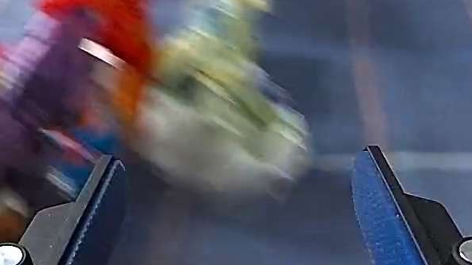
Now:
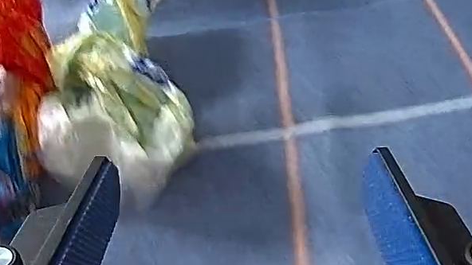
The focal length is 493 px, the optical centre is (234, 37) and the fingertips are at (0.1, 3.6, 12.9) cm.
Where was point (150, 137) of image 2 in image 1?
[257, 146]
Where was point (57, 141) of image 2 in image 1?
[159, 135]
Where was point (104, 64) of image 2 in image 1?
[225, 71]
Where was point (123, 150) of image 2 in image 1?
[240, 156]
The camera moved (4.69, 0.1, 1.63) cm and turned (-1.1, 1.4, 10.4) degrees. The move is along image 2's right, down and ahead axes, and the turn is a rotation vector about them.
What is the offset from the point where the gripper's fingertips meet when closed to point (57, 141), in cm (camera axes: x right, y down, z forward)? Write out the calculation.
Same point in image 1: (159, 135)
Lens distortion: too large to triangulate
Depth by eye ~ 18.2 cm
Right of the camera ~ -6.9 cm
Down from the camera ~ 4.1 cm
Offset = (right, down, depth) - fingertips = (-6.9, 4.1, 18.2) - (0.1, 3.6, 12.9) = (-7.0, 0.5, 5.3) cm
Between the fingers? no
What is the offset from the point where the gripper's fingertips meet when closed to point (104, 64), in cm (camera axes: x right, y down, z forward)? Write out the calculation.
Same point in image 1: (225, 71)
Lens distortion: small
Corrected for the turn = (225, 71) rotated by (1.1, -1.4, -10.4) degrees = (218, 64)
Parallax in x = 218 - 104 = 114 px
Pixels from centre = 218 - 234 = -16 px
Depth = (focal length * move right - pixels from centre * move ahead) / parallax = (493 * 4.69 - (-16) * 1.63) / 114 = (2312.17 - (-26.08)) / 114 = 2338.25 / 114 = 20.5 cm
Right of the camera = (x - centre x) * depth / focal length = (104 - 234) * 20.5 / 493 = -5.4 cm
Down from the camera = (y - centre y) * depth / focal length = (64 - 37) * 20.5 / 493 = 1.1 cm
Offset = (right, down, depth) - fingertips = (-5.4, 1.1, 20.5) - (0.1, 3.6, 12.9) = (-5.5, -2.5, 7.6) cm
Between the fingers? no
